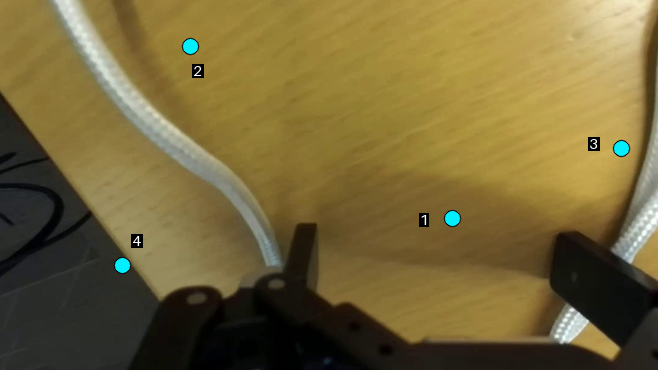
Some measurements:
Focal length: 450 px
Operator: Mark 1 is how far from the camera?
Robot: 153 millimetres
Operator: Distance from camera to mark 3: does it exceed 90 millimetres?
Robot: yes
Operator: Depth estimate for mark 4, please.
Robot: 1535 millimetres
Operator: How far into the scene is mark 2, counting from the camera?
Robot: 141 millimetres
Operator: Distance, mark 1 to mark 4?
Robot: 1584 millimetres
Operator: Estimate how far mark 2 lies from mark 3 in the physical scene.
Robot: 137 millimetres
